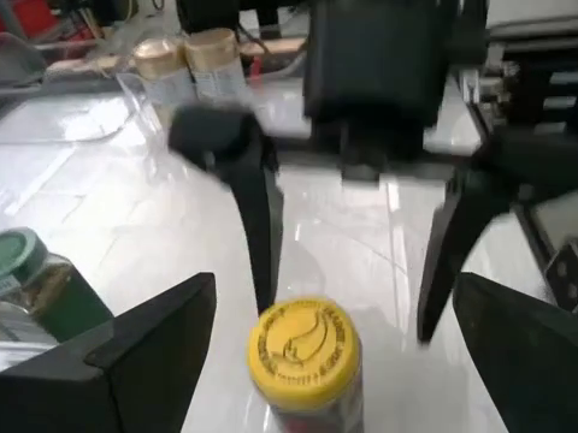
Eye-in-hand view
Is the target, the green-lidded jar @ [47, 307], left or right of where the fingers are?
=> left
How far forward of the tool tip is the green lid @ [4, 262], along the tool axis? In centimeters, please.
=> 10.6 cm
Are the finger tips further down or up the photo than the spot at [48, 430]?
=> up
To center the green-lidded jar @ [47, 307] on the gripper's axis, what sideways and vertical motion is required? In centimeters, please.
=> left: 17.1 cm, down: 8.0 cm
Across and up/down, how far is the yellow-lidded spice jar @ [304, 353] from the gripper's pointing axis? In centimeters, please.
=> left: 0.9 cm, down: 5.1 cm
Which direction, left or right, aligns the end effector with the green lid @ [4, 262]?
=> left
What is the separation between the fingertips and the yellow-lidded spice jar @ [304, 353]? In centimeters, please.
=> 6.3 cm
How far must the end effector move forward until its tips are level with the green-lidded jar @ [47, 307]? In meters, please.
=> 0.115 m
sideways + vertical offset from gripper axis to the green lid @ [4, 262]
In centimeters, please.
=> left: 18.4 cm, down: 4.4 cm
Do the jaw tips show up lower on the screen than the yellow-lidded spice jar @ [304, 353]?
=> no
